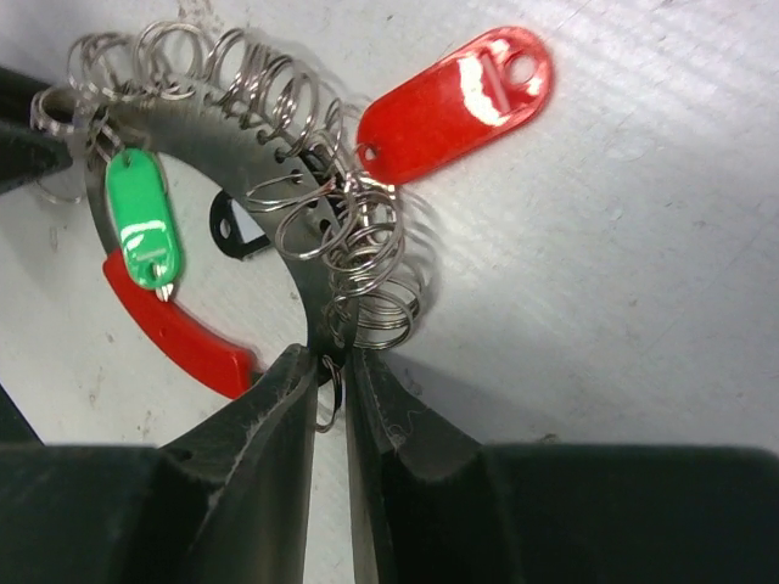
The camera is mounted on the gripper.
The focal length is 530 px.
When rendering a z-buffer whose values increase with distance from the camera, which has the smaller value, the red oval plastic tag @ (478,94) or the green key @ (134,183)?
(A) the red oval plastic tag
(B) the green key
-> (A) the red oval plastic tag
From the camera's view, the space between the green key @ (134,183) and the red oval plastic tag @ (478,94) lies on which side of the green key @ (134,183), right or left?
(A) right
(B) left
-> (A) right
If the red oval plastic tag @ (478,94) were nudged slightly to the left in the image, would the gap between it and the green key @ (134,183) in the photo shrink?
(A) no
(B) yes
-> (B) yes
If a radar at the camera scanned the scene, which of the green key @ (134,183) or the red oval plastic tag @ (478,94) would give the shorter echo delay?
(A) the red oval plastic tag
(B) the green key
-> (A) the red oval plastic tag
